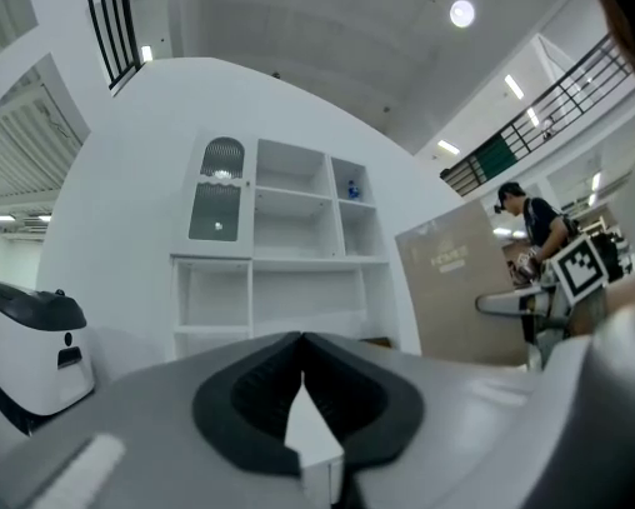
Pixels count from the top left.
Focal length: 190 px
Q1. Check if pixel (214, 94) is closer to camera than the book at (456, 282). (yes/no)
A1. No

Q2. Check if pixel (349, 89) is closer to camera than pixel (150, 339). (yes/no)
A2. No

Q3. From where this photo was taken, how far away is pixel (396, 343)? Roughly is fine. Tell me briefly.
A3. Measured from the camera, pixel (396, 343) is 0.92 m away.

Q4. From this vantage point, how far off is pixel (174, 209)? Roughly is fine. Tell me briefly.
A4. In this image, the depth of pixel (174, 209) is roughly 0.83 m.

